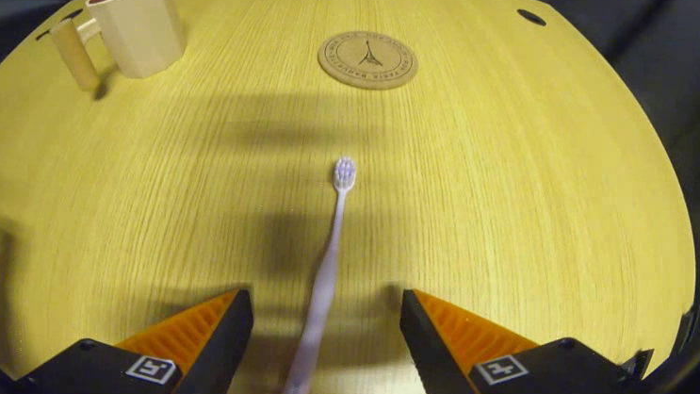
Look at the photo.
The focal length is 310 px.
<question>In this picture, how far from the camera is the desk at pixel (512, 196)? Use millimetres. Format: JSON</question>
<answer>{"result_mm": 207}</answer>
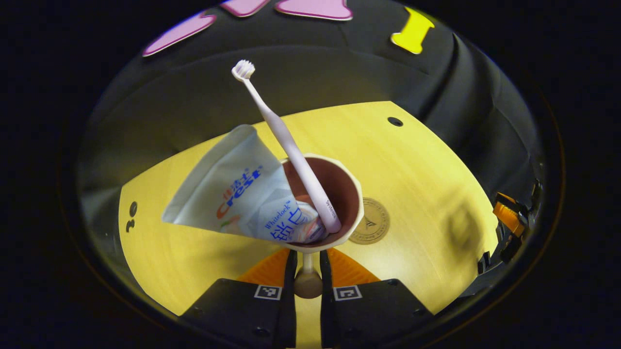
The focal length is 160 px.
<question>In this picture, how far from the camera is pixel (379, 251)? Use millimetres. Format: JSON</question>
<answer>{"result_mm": 207}</answer>
